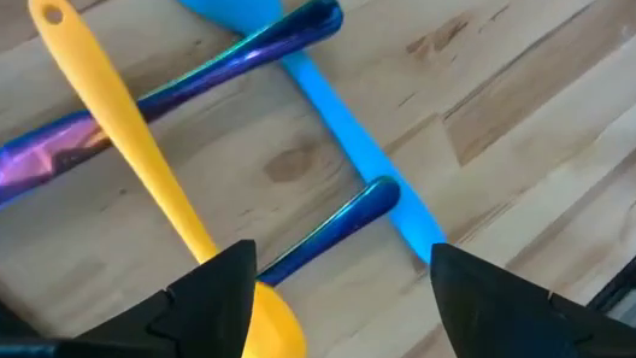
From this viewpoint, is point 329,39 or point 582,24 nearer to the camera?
point 329,39

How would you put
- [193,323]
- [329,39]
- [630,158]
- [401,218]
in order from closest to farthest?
1. [193,323]
2. [329,39]
3. [401,218]
4. [630,158]

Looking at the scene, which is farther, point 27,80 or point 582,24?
point 582,24

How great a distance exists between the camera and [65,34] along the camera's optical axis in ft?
0.49

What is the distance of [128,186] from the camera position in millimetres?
184

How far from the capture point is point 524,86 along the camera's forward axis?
0.923 ft

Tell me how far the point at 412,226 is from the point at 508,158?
0.10 metres

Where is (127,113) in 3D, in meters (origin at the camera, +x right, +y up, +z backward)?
(-0.079, 0.027, -0.160)

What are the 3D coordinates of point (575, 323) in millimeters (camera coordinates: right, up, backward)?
(41, -23, -63)

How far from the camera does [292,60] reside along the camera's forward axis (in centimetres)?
20.2

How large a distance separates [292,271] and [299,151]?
0.07 meters

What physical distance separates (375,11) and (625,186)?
28.0 cm

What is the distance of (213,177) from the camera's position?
20.0cm

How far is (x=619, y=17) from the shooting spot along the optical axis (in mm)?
313

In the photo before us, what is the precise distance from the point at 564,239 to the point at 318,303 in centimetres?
21.8

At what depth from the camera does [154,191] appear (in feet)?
0.55

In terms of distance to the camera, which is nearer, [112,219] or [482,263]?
[482,263]

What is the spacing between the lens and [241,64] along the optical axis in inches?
7.26

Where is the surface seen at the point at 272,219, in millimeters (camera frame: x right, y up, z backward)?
(-25, -23, -216)

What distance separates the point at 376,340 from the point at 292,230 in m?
0.10

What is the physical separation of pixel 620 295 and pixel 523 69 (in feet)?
0.80

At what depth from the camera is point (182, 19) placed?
186 mm

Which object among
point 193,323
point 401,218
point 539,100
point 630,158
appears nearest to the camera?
point 193,323
